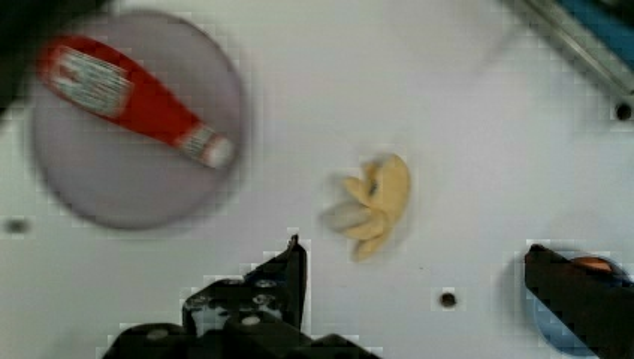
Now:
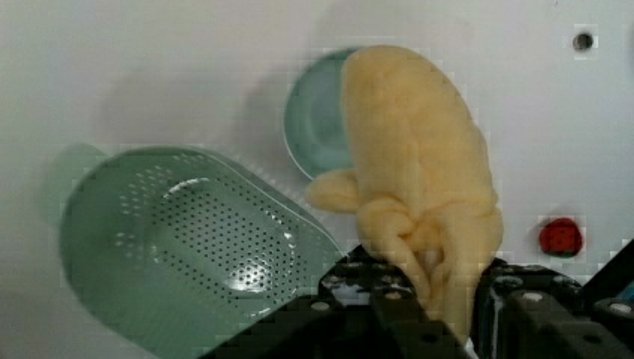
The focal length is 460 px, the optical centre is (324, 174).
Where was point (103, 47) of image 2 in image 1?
out of view
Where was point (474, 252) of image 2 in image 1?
moved
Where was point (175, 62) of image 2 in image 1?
out of view
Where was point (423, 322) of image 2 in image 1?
on the gripper
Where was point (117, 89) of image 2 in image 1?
out of view
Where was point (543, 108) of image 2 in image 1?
out of view
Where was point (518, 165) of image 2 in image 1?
out of view
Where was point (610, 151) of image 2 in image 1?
out of view
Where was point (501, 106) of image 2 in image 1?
out of view
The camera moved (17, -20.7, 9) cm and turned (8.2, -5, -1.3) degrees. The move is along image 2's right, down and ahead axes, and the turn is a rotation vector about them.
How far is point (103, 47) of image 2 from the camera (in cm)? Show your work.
Same point in image 1: out of view, so can't triangulate
Depth by eye: about 43.2 cm
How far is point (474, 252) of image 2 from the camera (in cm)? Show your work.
Same point in image 1: it moved, so can't triangulate
Depth by eye: about 14.5 cm
